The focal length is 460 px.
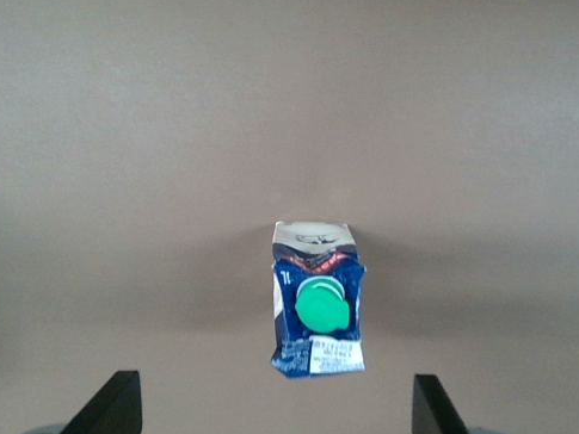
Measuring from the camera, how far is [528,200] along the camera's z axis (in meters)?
0.471

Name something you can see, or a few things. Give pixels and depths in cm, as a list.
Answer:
- carton (316, 311): 29.1 cm

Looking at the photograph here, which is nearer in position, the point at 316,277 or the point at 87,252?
the point at 316,277

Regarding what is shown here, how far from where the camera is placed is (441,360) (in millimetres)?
500

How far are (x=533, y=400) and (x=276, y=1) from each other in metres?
0.509

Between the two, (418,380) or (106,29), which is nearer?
(418,380)

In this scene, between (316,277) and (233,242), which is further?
(233,242)

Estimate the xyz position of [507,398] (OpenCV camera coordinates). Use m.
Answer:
(0.245, 0.204, 0.502)

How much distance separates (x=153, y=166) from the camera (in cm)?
48.4

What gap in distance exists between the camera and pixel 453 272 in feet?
1.593

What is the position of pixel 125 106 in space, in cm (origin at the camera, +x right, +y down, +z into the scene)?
(-16.6, -11.2, 47.7)

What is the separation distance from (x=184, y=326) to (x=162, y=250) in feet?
0.281

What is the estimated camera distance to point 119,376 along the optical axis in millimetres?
144

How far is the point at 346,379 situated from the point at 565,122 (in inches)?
14.10

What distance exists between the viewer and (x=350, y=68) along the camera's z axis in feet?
1.516

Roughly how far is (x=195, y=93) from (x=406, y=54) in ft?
0.710

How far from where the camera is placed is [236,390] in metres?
0.515

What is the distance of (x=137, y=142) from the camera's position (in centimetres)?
48.2
